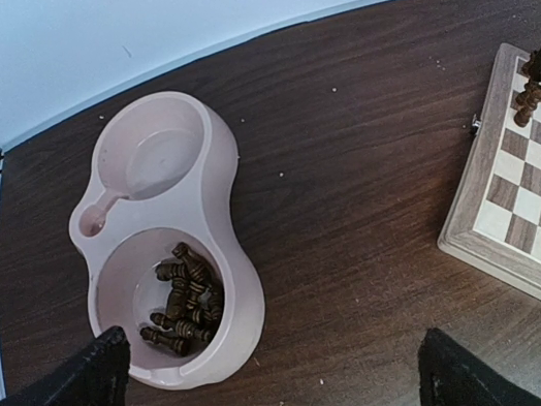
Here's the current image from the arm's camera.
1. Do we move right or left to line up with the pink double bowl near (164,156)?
Left
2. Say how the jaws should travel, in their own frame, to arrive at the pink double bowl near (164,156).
12.2 centimetres to the left / 5.1 centimetres down / 28.2 centimetres forward
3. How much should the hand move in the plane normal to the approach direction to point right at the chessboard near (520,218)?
22.5 centimetres to the right / 5.9 centimetres down
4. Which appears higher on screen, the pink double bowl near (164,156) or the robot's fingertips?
The pink double bowl near (164,156)
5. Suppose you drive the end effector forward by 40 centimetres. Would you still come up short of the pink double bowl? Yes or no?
No
